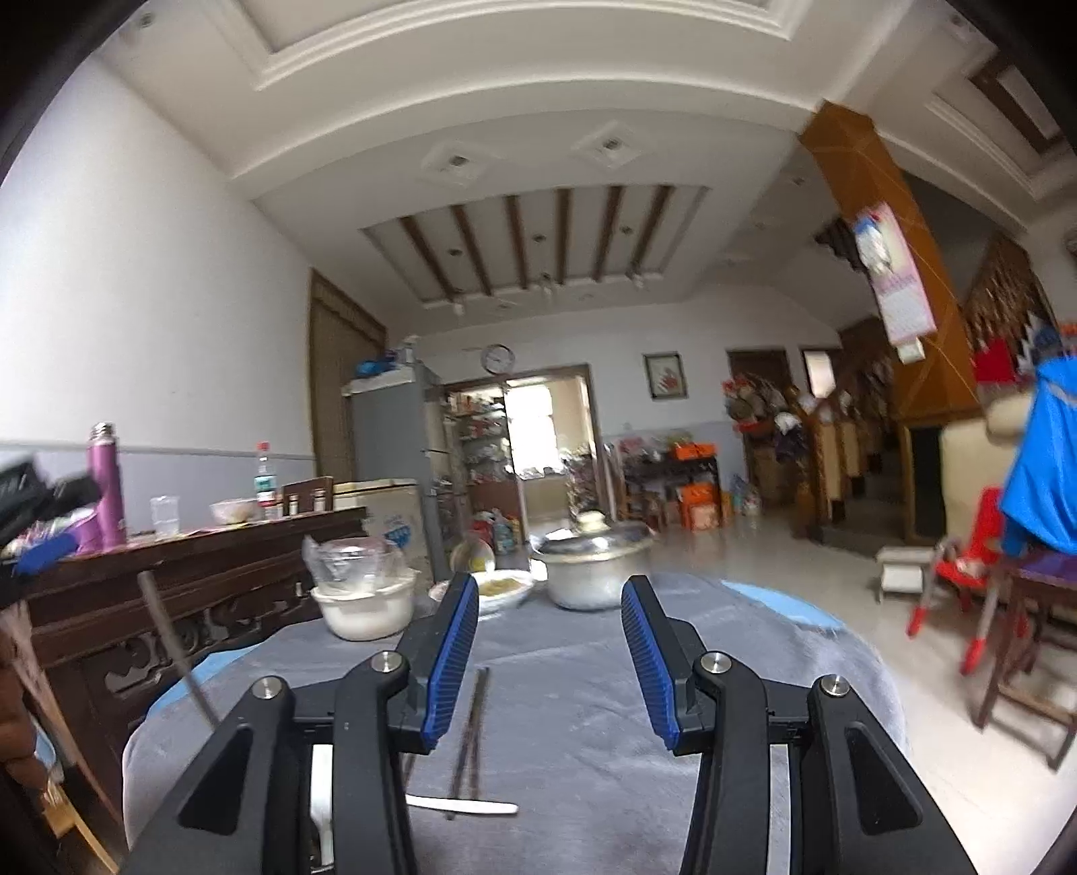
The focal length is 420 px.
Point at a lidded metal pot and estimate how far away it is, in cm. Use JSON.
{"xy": [592, 571], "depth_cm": 61.1}
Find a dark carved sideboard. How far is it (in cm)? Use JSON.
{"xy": [202, 578], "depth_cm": 47.1}
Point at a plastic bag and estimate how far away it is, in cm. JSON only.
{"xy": [346, 563], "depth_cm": 58.3}
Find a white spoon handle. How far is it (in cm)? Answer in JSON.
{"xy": [464, 804], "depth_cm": 22.6}
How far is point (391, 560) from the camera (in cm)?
61.9
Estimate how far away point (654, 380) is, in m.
4.922
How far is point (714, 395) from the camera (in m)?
4.903
